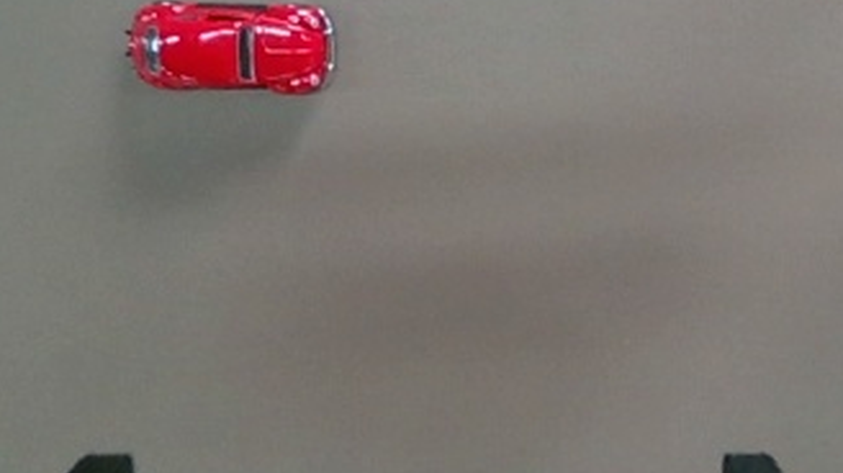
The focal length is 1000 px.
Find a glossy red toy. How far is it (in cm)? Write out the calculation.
Position in the image: (186, 47)
Edges: (130, 43), (332, 51)
Size in pixels = sqrt((332 - 130)^2 + (51 - 43)^2) = 202 px
Physical size: about 10.4 cm
Depth = focal length * physical size / size in pixels = 1000 * 10.4 / 202 = 51.5 cm
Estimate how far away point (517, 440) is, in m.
0.59
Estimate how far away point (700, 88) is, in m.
0.55
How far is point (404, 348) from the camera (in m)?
0.58
